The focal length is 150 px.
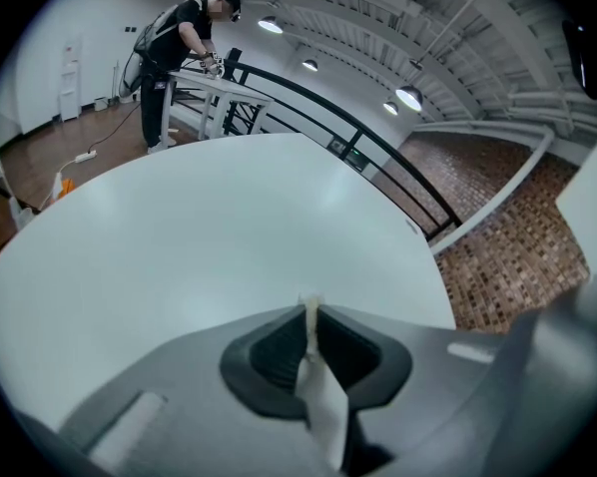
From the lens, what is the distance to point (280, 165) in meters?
0.238

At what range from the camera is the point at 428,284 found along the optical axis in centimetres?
26.0

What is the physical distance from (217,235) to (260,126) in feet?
4.889

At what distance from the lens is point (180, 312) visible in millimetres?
73

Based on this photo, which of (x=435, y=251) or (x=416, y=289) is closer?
(x=416, y=289)

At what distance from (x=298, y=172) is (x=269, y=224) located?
151mm

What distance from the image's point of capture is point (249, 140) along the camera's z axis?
0.243 m

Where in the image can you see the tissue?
[308,309]

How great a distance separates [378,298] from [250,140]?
333mm

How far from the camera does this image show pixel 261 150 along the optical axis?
23.9 centimetres

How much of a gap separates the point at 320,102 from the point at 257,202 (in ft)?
4.905

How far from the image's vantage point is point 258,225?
0.144 metres

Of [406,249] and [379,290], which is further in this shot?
[406,249]

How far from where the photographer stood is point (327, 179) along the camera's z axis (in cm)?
30.5

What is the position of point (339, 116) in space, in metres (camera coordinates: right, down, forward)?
(0.365, -1.094, 1.081)

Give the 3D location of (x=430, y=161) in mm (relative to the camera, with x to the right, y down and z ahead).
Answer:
(2797, -1622, 2302)

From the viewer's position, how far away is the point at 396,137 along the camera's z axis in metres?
4.070

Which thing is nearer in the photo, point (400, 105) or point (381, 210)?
point (381, 210)
